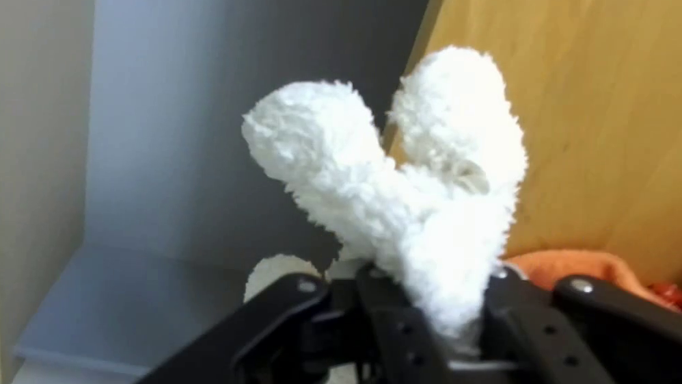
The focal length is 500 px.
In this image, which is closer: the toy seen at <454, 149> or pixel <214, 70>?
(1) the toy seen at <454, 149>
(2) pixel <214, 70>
(1) the toy seen at <454, 149>
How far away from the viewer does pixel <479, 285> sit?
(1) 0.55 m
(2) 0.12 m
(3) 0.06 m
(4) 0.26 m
(2) 0.12 m
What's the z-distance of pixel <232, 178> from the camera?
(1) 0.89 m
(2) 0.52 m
(2) 0.52 m
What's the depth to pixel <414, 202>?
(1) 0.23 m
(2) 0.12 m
(2) 0.12 m
